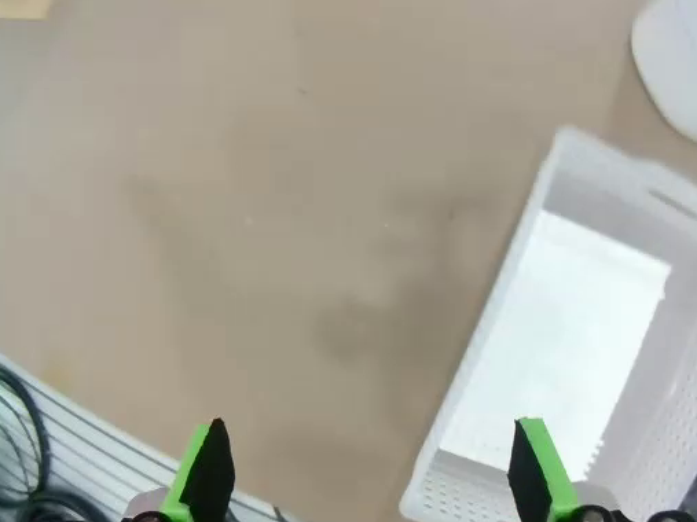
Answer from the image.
Q: If you measured straight from the point at (x=349, y=514) to the point at (x=66, y=177) with a ruler, what would you get? Tell me briefly.
A: 40.9 cm
Q: If you measured straight from the point at (x=382, y=396) to the point at (x=400, y=371) with a ruler, what would you get? Tell me briefly.
A: 2.6 cm
Q: If you measured straight from the point at (x=58, y=202) to the point at (x=505, y=193) with a ruler, what would you get? Tell me briefly.
A: 40.6 cm
